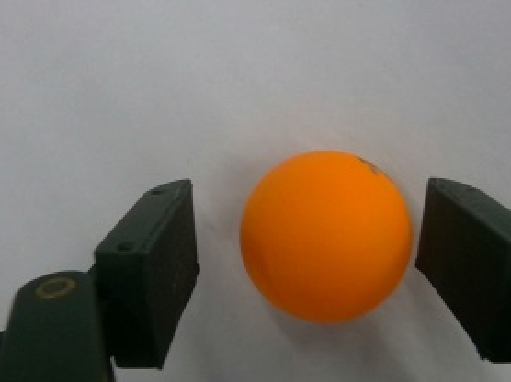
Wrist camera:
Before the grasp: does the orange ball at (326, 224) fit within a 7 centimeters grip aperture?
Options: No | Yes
Yes
